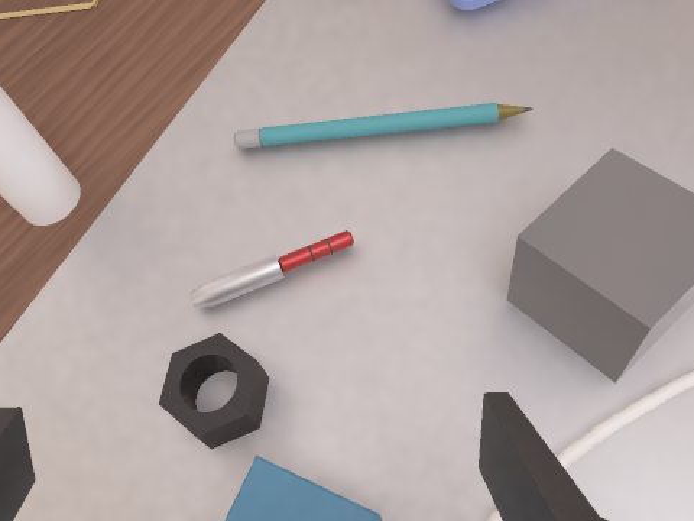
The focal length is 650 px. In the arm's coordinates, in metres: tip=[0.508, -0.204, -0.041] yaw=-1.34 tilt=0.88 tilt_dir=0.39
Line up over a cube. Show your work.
Cube: at (619, 261)
Spot straight below the gripper: (291, 476)
Offset right in the image ≈ 0.098 m
Offset up in the image ≈ 0.049 m
Image right, in the arm's axes = (cos(yaw), sin(yaw)) = (cos(-1.34), sin(-1.34)) = (0.229, -0.973)
Image up, in the arm's axes = (-sin(yaw), cos(yaw)) = (0.973, 0.229)
Move = offset right · image right + offset up · image up = 0.098 · (0.229, -0.973) + 0.049 · (0.973, 0.229) = (0.070, -0.084) m
New position = tip + move = (0.508, -0.204) + (0.070, -0.084) = (0.578, -0.288) m
Length of the move = √(0.070² + (-0.084)²) = 0.109 m
Lined up before the move (within 0.02 m)? 0.109 ≥ 0.02, so no
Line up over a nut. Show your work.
Nut: at (197, 372)
Spot straight below the gripper: (291, 476)
Offset right in the image ≈ -0.037 m
Offset up in the image ≈ 0.043 m
Image right, in the arm's axes = (cos(yaw), sin(yaw)) = (cos(-1.34), sin(-1.34)) = (0.229, -0.973)
Image up, in the arm's axes = (-sin(yaw), cos(yaw)) = (0.973, 0.229)
Move = offset right · image right + offset up · image up = -0.037 · (0.229, -0.973) + 0.043 · (0.973, 0.229) = (0.033, 0.046) m
New position = tip + move = (0.508, -0.204) + (0.033, 0.046) = (0.541, -0.158) m
Length of the move = √(0.033² + 0.046²) = 0.057 m
Lined up before the move (within 0.02 m)? 0.057 ≥ 0.02, so no
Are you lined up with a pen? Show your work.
Pen: at (378, 125)
Spot straight below the gripper: (291, 476)
Offset right in the image ≈ 0.037 m
Offset up in the image ≈ 0.145 m
Image right, in the arm's axes = (cos(yaw), sin(yaw)) = (cos(-1.34), sin(-1.34)) = (0.229, -0.973)
Image up, in the arm's axes = (-sin(yaw), cos(yaw)) = (0.973, 0.229)
Move = offset right · image right + offset up · image up = 0.037 · (0.229, -0.973) + 0.145 · (0.973, 0.229) = (0.150, -0.003) m
New position = tip + move = (0.508, -0.204) + (0.150, -0.003) = (0.658, -0.207) m
Length of the move = √(0.150² + (-0.003)²) = 0.150 m
Lined up (within 0.02 m)? 0.150 ≥ 0.02, so no
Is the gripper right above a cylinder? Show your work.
Cylinder: at (3, 148)
Spot straight below the gripper: (291, 476)
Offset right in the image ≈ -0.109 m
Offset up in the image ≈ 0.130 m
Image right, in the arm's axes = (cos(yaw), sin(yaw)) = (cos(-1.34), sin(-1.34)) = (0.229, -0.973)
Image up, in the arm's axes = (-sin(yaw), cos(yaw)) = (0.973, 0.229)
Move = offset right · image right + offset up · image up = -0.109 · (0.229, -0.973) + 0.130 · (0.973, 0.229) = (0.102, 0.136) m
New position = tip + move = (0.508, -0.204) + (0.102, 0.136) = (0.610, -0.068) m
Length of the move = √(0.102² + 0.136²) = 0.170 m
Lined up (within 0.02 m)? 0.170 ≥ 0.02, so no
